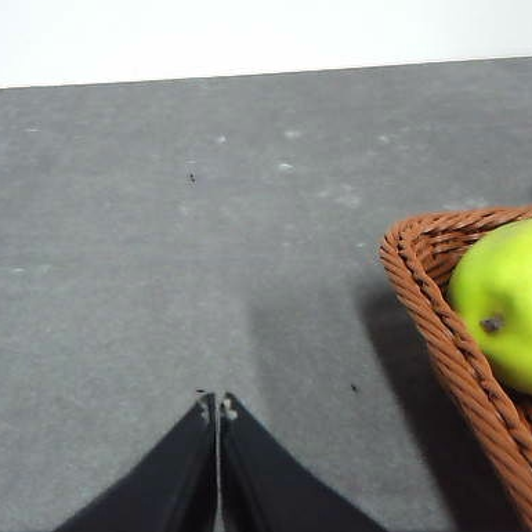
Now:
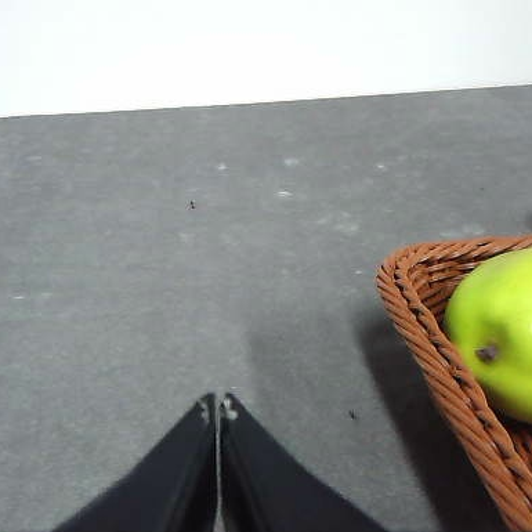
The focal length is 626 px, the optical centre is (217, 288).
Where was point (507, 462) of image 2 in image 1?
[512, 432]
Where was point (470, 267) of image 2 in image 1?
[474, 238]
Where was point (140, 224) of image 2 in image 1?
[139, 197]
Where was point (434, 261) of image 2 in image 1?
[438, 232]
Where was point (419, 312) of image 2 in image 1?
[423, 283]
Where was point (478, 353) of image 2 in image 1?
[483, 323]
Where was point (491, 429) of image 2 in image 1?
[495, 399]
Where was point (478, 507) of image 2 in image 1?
[480, 479]
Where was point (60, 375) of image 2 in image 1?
[59, 347]
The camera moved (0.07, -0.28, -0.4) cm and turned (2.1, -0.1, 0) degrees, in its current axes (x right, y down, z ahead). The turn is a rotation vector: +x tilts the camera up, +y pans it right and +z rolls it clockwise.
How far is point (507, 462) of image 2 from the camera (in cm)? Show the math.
Match in image 1: (512, 432)
Lens distortion: small
With the camera's turn undone = (512, 432) rotated by (-2.1, 0.1, 0) degrees = (516, 457)
Shift in x = 516 − 507 = 9 px, too small to triangulate
Depth ≈ 19.0 cm
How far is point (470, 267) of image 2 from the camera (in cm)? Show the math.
Match in image 1: (474, 238)
Lens distortion: small
With the camera's turn undone = (474, 238) rotated by (-2.1, 0.1, 0) degrees = (475, 261)
Shift in y = 261 − 267 = -6 px, too small to triangulate
Depth ≈ 30.5 cm
